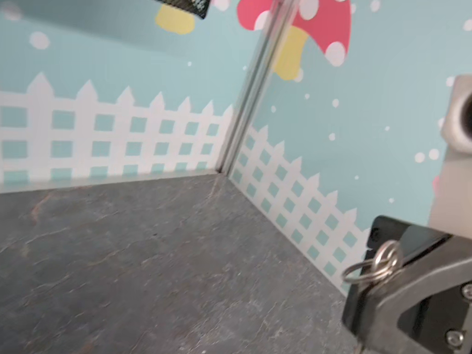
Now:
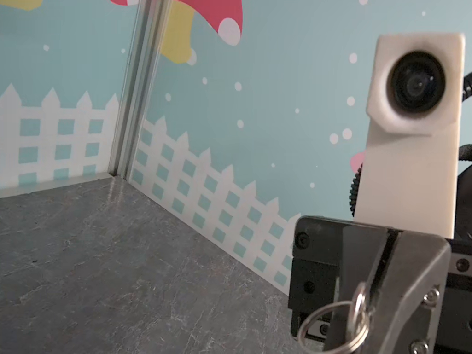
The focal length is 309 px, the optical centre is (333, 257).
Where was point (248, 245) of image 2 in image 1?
[322, 249]
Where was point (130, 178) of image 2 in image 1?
[231, 176]
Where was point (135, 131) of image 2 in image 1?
[242, 137]
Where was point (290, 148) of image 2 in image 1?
[375, 163]
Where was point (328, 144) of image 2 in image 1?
[413, 162]
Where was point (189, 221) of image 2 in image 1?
[274, 220]
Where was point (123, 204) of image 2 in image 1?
[223, 197]
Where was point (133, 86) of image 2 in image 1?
[246, 98]
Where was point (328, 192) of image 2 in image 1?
[406, 209]
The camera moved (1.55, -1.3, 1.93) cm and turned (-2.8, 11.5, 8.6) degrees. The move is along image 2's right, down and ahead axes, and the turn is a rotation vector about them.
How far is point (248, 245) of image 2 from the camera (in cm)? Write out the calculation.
In image 1: (322, 249)
Lens distortion: small
With the camera's turn undone = (322, 249) rotated by (2.8, -11.5, -8.6) degrees = (256, 240)
Shift in x = 256 − 248 = 8 px, too small to triangulate
Depth ≈ 74.3 cm
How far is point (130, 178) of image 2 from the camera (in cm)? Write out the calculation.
In image 1: (231, 176)
Lens distortion: small, but non-square pixels can throw off triangulation
Depth ≈ 74.9 cm
